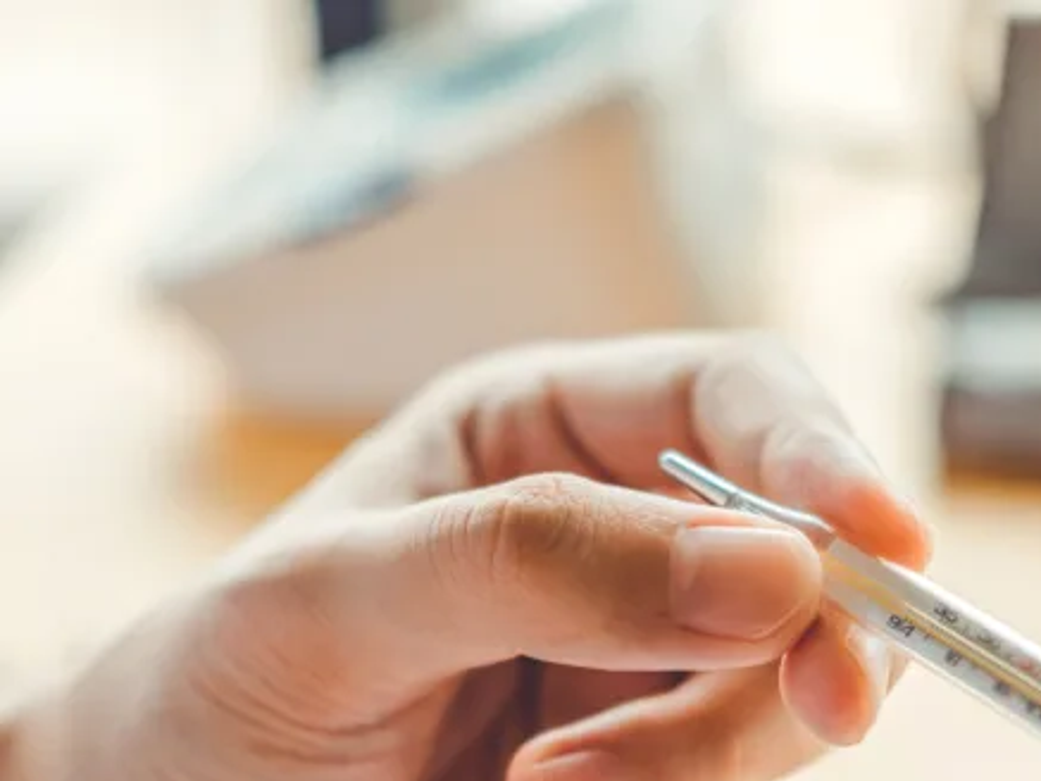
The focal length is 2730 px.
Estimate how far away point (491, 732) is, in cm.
38.3
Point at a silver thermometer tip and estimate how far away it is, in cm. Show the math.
Position in the image: (742, 498)
Edge pixels: (658, 460), (832, 539)
Size in the image = sqrt((832 - 658)^2 + (539 - 460)^2) = 191 px
Actual size ≈ 2.3 cm
Distance = focal length * actual size / size in the image = 2730 * 2.3 / 191 = 32.9 cm
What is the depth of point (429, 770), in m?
0.38
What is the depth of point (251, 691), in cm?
34.5
